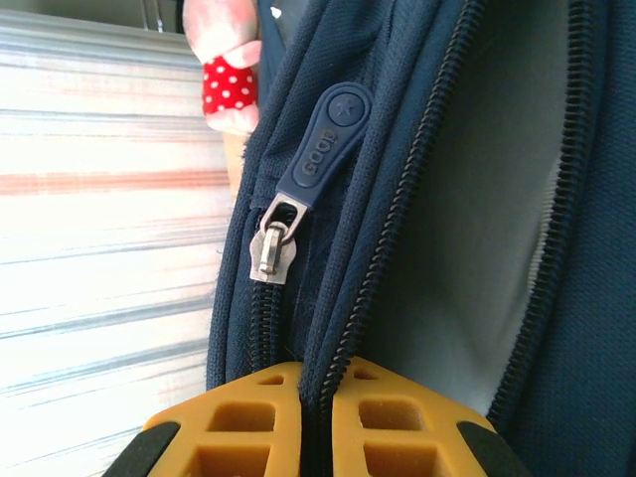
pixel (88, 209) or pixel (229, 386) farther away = Pixel (88, 209).
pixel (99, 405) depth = 23.9 inches.
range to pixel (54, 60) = 25.1 inches.
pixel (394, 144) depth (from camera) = 3.0 inches.
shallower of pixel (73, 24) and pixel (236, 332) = Pixel (236, 332).
